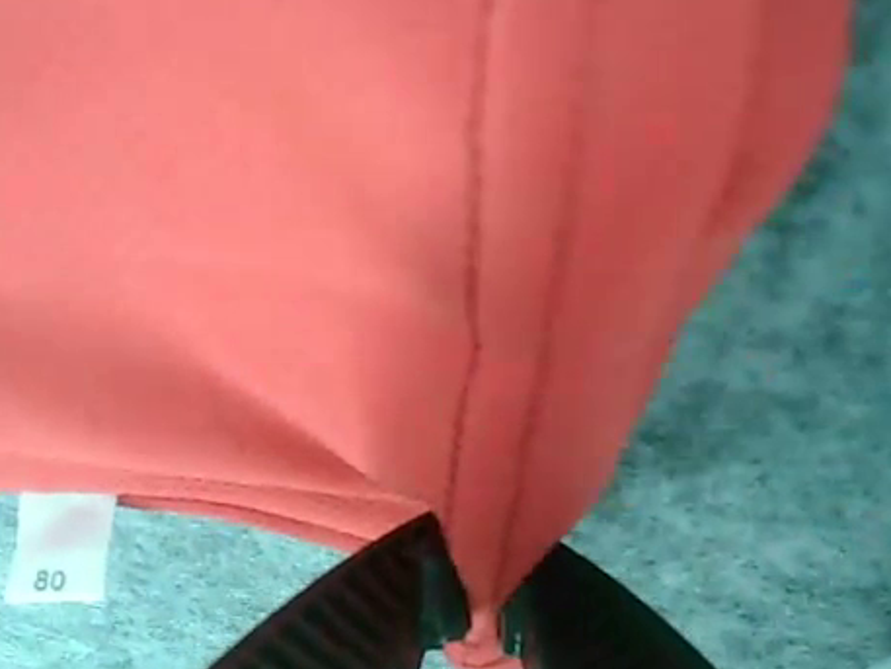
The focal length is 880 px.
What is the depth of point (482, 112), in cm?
7.9
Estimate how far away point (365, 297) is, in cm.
9.7
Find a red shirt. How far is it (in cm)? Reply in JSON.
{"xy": [289, 182], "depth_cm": 8.8}
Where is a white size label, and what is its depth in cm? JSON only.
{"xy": [59, 547], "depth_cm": 15.6}
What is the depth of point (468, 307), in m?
0.095
